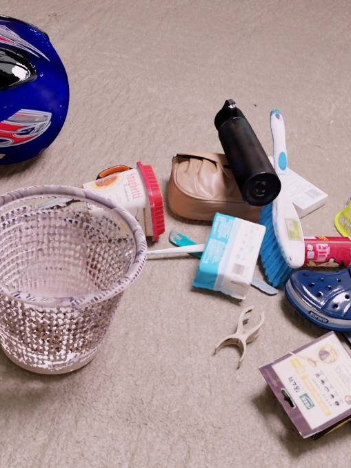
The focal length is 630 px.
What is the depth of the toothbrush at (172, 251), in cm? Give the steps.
Opposite edges: (146, 254), (204, 247)
True span across the view ≈ 10.0 cm
Apparent span = √((204 − 146)² + (254 − 247)²) = 58 px
Distance = focal length × true span / apparent span = 630 × 10.0 / 58 = 108.6 cm
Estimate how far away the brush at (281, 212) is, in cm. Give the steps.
Opposite edges: (278, 110), (278, 287)
True span across the view ≈ 31.0 cm
Apparent span = 287 − 110 = 177 px
Distance = focal length × true span / apparent span = 630 × 31.0 / 177 = 110.3 cm
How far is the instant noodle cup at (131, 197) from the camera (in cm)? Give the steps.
Opposite edges: (84, 184), (157, 240)
True span across the view ≈ 16.0 cm
Apparent span = √((157 − 84)² + (240 − 184)²) = 92 px
Distance = focal length × true span / apparent span = 630 × 16.0 / 92 = 109.6 cm
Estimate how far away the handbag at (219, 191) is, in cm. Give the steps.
Opposite edges: (167, 206), (260, 206)
True span across the view ≈ 17.4 cm
Apparent span = 260 − 167 = 93 px
Distance = focal length × true span / apparent span = 630 × 17.4 / 93 = 117.9 cm
